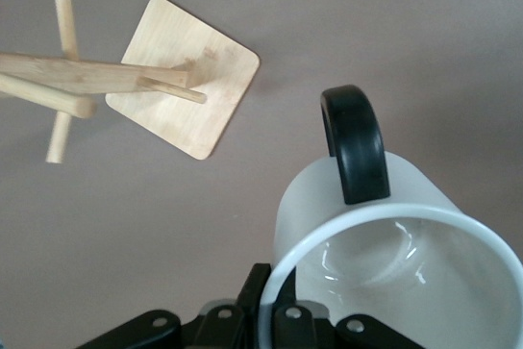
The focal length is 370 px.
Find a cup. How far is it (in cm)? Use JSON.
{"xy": [394, 254], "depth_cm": 20.5}
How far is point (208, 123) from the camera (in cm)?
49.4
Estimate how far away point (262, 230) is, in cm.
52.6
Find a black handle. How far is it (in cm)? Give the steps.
Location: (350, 121)
Edge pixels: (343, 85), (366, 200)
Size in the image = √((366 − 343)² + (200 − 85)²) = 117 px
Real size ≈ 4.2 cm
Depth = focal length × real size ÷ size in the image = 370 × 4.2 ÷ 117 = 13.3 cm
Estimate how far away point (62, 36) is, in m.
0.27
